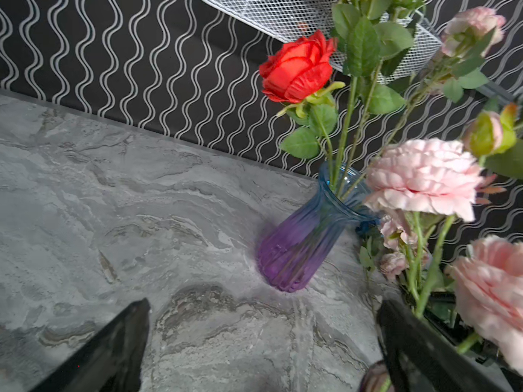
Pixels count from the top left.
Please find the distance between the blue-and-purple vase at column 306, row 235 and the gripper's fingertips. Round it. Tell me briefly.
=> Close to 30cm.
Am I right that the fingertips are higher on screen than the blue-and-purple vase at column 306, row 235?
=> No.
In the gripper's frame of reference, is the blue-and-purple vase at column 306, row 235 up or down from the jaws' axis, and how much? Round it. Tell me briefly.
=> You'd move 16cm down.
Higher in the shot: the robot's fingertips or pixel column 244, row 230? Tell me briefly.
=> Pixel column 244, row 230 is higher in the shot.
